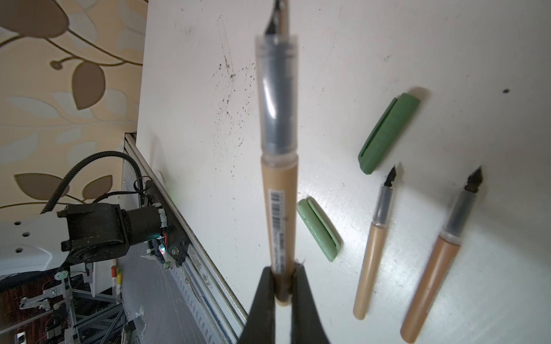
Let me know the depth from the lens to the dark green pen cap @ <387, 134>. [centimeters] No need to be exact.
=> 14cm.
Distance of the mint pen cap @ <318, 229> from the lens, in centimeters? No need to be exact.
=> 18cm.
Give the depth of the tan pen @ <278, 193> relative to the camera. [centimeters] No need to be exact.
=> 6cm.
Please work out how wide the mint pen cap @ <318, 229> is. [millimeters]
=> 22mm.
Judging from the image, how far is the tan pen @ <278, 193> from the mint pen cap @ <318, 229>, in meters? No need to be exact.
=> 0.13m.
